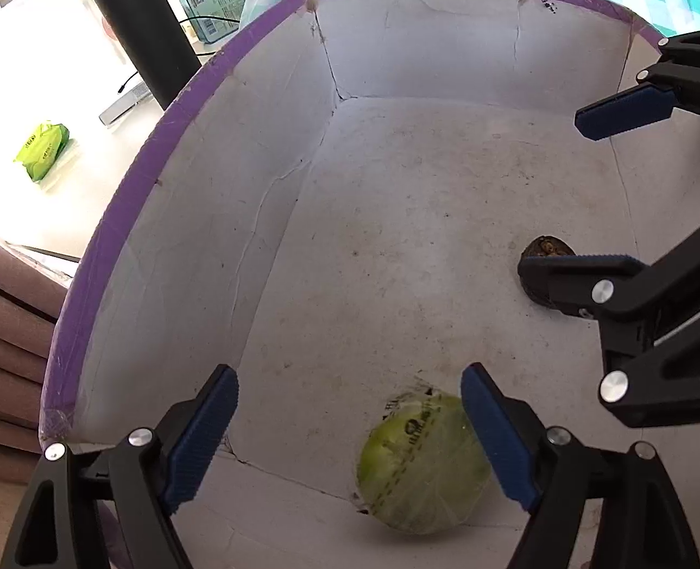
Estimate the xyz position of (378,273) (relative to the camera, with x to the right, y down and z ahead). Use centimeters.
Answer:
(1.6, -0.6, 19.5)

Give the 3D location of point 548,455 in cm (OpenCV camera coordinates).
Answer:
(4.8, 4.2, 6.3)

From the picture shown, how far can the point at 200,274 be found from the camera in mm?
155

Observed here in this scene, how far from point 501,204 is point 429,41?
0.458ft

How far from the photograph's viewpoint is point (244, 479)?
0.473 ft

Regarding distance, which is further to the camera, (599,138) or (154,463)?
(599,138)

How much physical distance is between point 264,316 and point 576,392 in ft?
0.608

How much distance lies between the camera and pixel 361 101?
0.261 meters

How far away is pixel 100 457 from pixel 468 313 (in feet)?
0.572

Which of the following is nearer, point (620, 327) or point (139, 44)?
point (620, 327)

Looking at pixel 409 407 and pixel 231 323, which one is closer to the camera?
pixel 409 407

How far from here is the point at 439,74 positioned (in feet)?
0.738

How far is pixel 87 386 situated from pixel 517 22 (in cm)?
32.4

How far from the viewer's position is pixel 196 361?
0.156 m

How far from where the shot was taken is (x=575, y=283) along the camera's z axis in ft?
0.286

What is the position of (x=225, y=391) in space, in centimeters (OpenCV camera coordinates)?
(-4.0, 3.4, 9.9)

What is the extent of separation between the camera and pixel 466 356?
0.164m

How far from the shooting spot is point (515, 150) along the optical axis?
210 millimetres

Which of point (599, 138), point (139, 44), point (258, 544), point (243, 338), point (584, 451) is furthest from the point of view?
point (139, 44)

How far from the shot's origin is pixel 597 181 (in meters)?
0.184

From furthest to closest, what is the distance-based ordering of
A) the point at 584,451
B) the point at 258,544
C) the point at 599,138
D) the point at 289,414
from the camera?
the point at 289,414, the point at 599,138, the point at 258,544, the point at 584,451

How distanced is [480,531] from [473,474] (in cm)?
5.4

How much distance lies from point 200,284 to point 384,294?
3.93 inches
